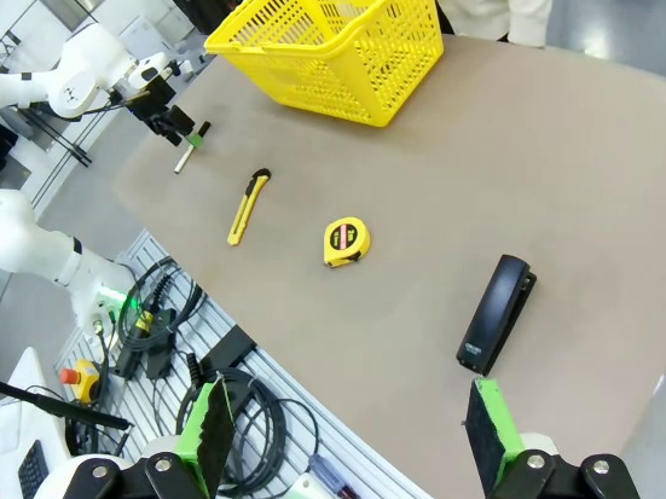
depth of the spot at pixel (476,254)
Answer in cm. 47.3 cm
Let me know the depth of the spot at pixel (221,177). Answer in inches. 31.0 in
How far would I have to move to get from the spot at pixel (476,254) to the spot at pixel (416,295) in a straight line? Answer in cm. 8.3 cm
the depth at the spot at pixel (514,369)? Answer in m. 0.394 m
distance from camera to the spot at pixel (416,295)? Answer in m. 0.486 m
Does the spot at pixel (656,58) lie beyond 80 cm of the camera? yes
